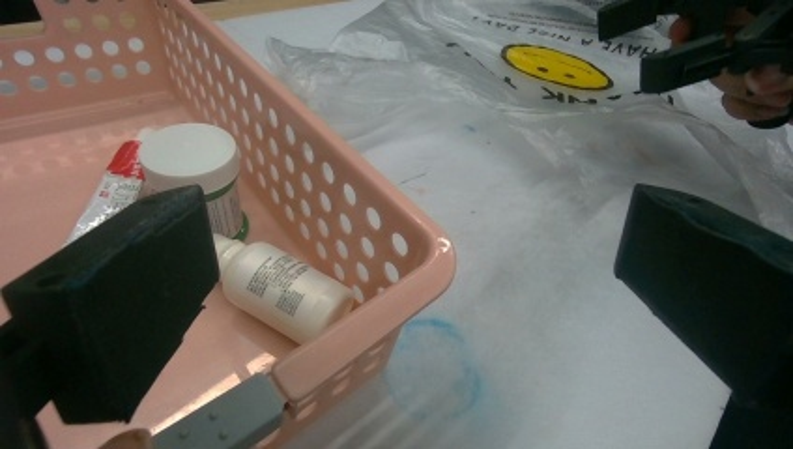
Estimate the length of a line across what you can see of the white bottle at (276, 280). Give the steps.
Physical size ≈ 2.9 cm
Endpoints: (256, 317), (290, 256)
Size in pixels = sqrt((290 - 256)^2 + (317 - 256)^2) = 70 px
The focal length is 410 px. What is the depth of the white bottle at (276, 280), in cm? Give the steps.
Distance from the camera = focal length * physical size / size in pixels = 410 * 2.9 / 70 = 17.0 cm
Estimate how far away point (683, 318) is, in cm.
7.0
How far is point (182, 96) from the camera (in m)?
0.28
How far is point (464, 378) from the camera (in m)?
0.18
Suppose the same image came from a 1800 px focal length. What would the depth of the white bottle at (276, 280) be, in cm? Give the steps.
Distance from the camera = focal length * physical size / size in pixels = 1800 * 2.9 / 70 = 74.6 cm
